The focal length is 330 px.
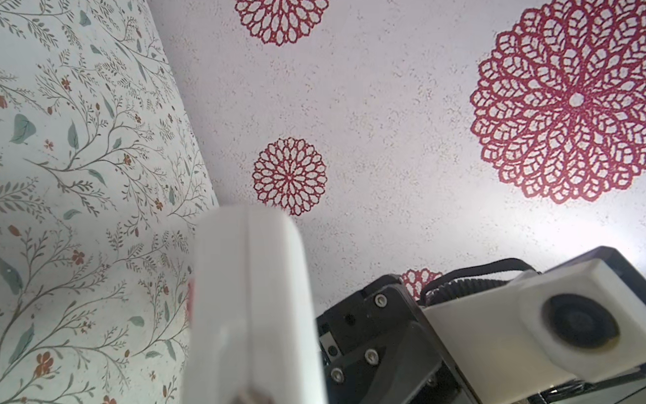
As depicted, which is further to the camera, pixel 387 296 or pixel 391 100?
pixel 391 100

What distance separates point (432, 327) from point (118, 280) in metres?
0.290

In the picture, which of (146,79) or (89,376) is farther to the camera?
(146,79)

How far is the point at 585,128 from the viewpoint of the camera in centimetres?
76.5

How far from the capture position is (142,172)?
0.424 metres

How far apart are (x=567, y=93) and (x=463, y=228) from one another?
0.306 metres

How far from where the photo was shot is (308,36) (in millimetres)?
722

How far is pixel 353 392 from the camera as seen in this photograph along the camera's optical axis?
0.568 feet

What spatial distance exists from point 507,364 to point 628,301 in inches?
2.24

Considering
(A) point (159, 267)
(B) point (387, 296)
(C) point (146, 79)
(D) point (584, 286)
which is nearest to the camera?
(D) point (584, 286)

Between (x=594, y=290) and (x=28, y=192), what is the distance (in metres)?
0.351

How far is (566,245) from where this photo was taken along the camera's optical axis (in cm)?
80.4

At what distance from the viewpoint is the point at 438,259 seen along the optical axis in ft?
2.651

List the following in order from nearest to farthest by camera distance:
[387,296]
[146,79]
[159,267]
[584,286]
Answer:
[584,286] < [387,296] < [159,267] < [146,79]

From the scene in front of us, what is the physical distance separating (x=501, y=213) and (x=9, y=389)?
2.753ft

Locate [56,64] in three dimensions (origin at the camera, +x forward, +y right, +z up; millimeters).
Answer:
(307, -285, 140)

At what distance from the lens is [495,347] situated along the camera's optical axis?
0.183m

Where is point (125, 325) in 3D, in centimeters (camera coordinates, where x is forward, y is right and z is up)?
(30.4, -19.9, -11.7)

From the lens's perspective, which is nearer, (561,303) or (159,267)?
(561,303)

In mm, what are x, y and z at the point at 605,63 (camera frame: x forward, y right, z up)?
(745, 514, 244)

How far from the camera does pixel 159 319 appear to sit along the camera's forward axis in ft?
1.188

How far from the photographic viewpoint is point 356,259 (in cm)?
80.5

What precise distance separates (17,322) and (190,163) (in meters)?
0.445
